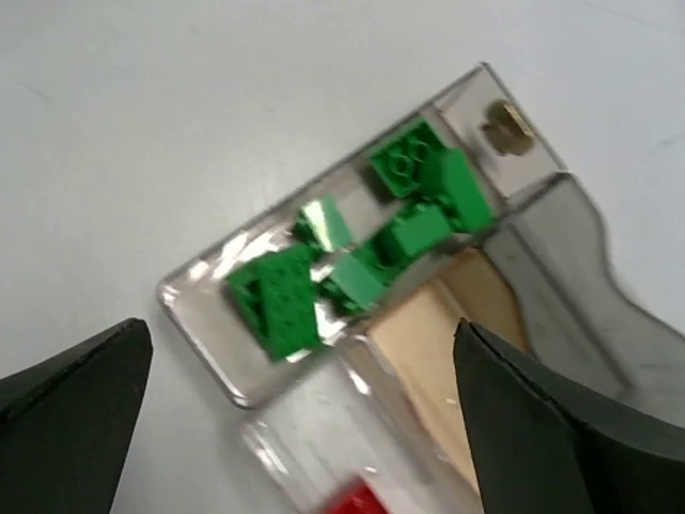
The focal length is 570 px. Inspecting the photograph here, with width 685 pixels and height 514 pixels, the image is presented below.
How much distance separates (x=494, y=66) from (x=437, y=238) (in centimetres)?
15.9

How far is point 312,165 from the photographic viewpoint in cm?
37.0

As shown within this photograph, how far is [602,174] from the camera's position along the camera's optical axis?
41.6cm

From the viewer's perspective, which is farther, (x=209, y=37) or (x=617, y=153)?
(x=617, y=153)

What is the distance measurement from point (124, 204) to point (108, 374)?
0.241m

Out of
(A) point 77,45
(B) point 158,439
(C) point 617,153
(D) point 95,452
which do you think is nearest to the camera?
(D) point 95,452

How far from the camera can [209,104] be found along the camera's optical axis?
0.362m

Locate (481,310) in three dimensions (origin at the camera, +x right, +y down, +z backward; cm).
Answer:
(8.4, 3.3, -34.7)

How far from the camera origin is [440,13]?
41.1 centimetres

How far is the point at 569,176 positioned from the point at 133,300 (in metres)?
0.263

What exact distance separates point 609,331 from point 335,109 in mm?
233

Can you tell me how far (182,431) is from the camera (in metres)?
0.323

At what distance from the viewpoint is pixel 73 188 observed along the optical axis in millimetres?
334

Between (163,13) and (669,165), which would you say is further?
(669,165)

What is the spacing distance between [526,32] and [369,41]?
0.121 meters

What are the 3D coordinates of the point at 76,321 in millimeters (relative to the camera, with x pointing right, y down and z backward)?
(-153, 37, -321)

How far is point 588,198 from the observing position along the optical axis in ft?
1.104

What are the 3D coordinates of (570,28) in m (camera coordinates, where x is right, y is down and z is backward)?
(0.170, -0.171, -0.433)

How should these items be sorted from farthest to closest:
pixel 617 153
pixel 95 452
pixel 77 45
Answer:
pixel 617 153, pixel 77 45, pixel 95 452

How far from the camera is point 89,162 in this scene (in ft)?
1.113

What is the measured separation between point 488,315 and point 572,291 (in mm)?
82

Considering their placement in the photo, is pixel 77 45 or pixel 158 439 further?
pixel 77 45

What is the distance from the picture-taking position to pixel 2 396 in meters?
0.090
